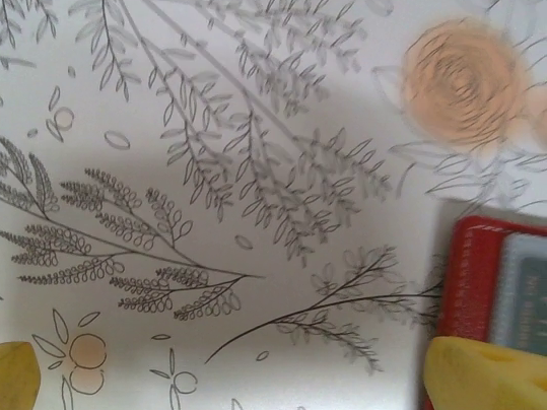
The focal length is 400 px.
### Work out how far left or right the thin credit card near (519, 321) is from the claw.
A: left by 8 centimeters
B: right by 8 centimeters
B

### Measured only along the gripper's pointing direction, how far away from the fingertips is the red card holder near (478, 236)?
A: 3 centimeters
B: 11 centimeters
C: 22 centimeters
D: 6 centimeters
A

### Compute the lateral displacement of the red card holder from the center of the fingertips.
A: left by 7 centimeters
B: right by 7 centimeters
B

